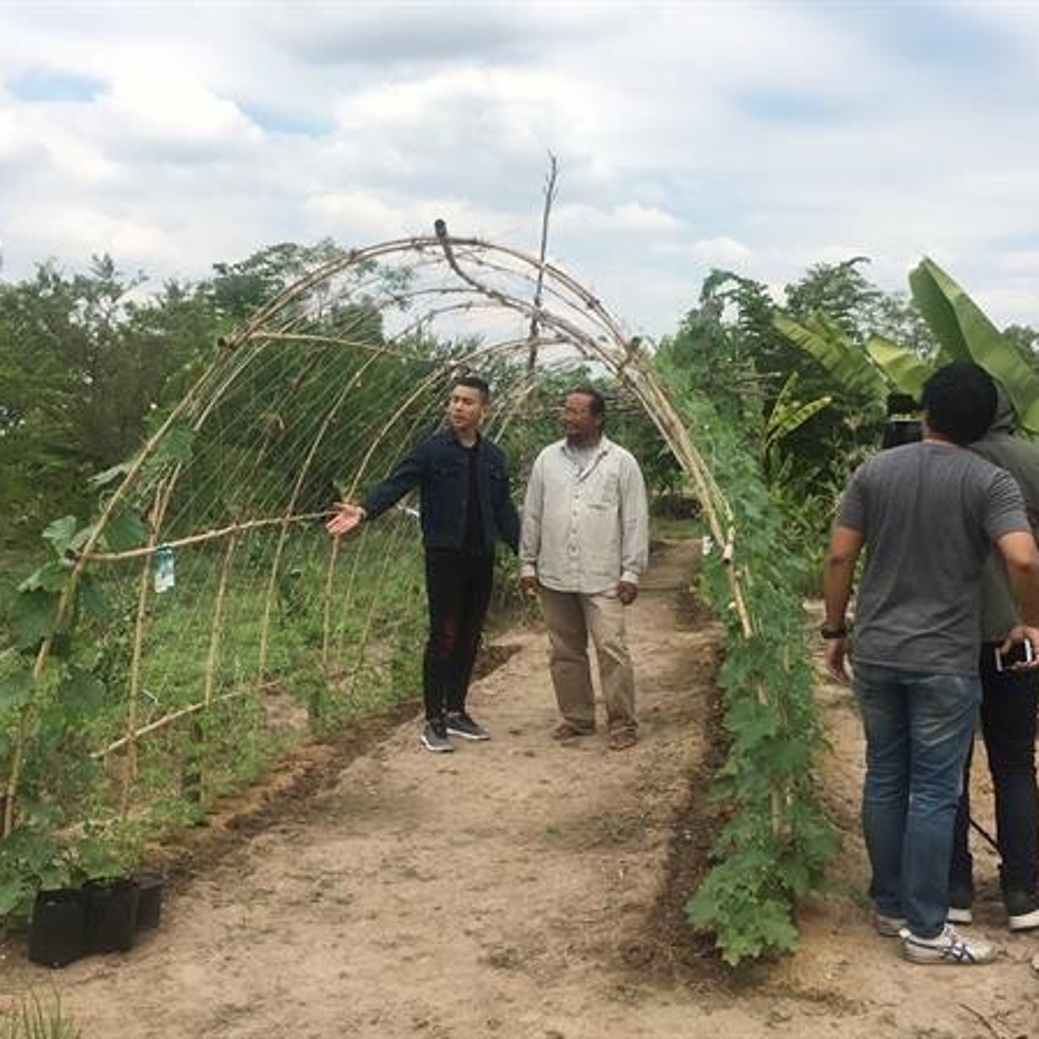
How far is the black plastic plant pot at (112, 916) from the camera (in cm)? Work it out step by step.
Opposite edges: (112, 879), (112, 953)
Physical span ≈ 24.7 cm
Span in pixels = 953 - 879 = 74 px
Focal length ≈ 1360 px
Distance = focal length * physical span / span in pixels = 1360 * 24.7 / 74 = 453.9 cm
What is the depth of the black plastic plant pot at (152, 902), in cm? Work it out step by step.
Opposite edges: (152, 878), (147, 932)
Physical span ≈ 19.2 cm
Span in pixels = sqrt((152 - 147)^2 + (932 - 878)^2) = 54 px
Distance = focal length * physical span / span in pixels = 1360 * 19.2 / 54 = 483.6 cm
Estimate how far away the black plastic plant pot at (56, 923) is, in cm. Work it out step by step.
Opposite edges: (56, 889), (56, 968)
Physical span ≈ 26.2 cm
Span in pixels = 968 - 889 = 79 px
Distance = focal length * physical span / span in pixels = 1360 * 26.2 / 79 = 451.0 cm
